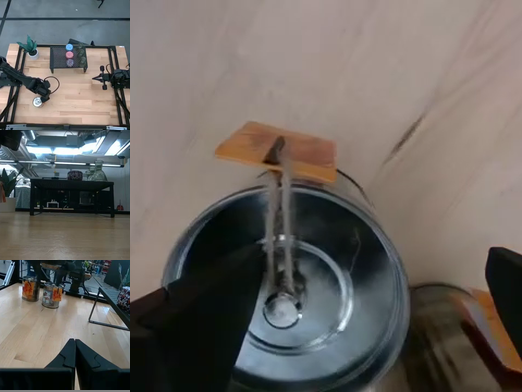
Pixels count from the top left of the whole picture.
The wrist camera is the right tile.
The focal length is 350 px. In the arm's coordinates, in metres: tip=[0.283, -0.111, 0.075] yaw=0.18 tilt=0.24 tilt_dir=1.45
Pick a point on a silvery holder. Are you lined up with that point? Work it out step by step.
Silvery holder: at (285, 288)
Going straight down, the gripper lands at: (372, 260)
Gap right in the image ≈ -0.027 m
Gap up in the image ≈ -0.007 m
Image right, in the arm's axes = (cos(yaw), sin(yaw)) = (cos(0.18), sin(0.18)) = (0.984, 0.179)
Image up, in the arm's axes = (-sin(yaw), cos(yaw)) = (-0.179, 0.984)
Move = gap right × image right + gap up × image up = -0.027 × (0.984, 0.179) + (-0.007) × (-0.179, 0.984) = (-0.025, -0.012) m
Target = tip + move = (0.283, -0.111) + (-0.025, -0.012) = (0.258, -0.123) m
Length of the move = √((-0.025)² + (-0.012)²) = 0.028 m
Lined up (within 0.02 m)? 0.028 ≥ 0.02, so no
